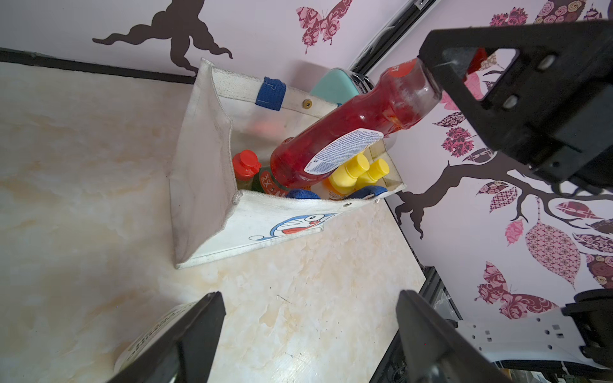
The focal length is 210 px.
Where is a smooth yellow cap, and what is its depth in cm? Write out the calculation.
Pixel: (377, 172)
Edges: (355, 188), (386, 163)
Apparent span = √((386 − 355)² + (188 − 163)²) = 40 px
True span ≈ 6.4 cm
Depth = focal length × true span ÷ apparent span = 210 × 6.4 ÷ 40 = 33.6 cm
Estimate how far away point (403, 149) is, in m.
0.81
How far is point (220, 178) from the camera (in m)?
0.21
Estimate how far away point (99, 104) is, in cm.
35.2
